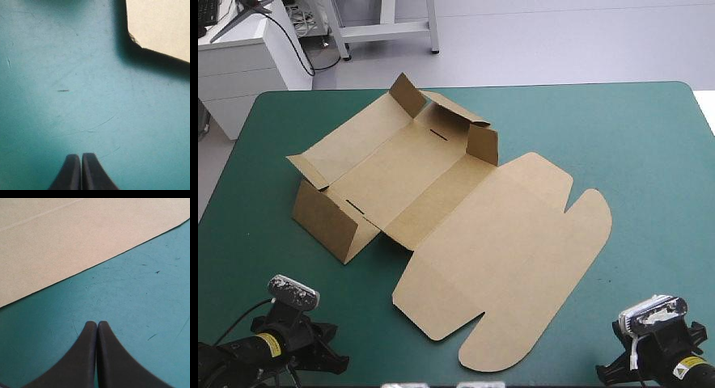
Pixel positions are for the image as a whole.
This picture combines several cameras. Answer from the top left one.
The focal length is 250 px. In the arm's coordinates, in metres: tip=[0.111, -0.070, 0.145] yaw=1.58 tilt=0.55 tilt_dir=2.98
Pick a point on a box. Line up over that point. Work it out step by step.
Box: pixel (185, 30)
Spot straight below the gripper: (71, 164)
Gap right in the picture ≈ 0.105 m
Gap up in the picture ≈ 0.115 m
Picture right, in the arm's axes = (cos(yaw), sin(yaw)) = (cos(1.58), sin(1.58)) = (-0.009, 1.000)
Picture up, in the arm's axes = (-sin(yaw), cos(yaw)) = (-1.000, -0.009)
Move = gap right * picture right + gap up * picture up = 0.105 * (-0.009, 1.000) + 0.115 * (-1.000, -0.009) = (-0.116, 0.104) m
New position = tip + move = (0.111, -0.070) + (-0.116, 0.104) = (-0.005, 0.034) m
Distance to move = sqrt((-0.116)^2 + 0.104^2) = 0.156 m
Lined up already (within 0.02 m)? 0.156 >= 0.02, so no
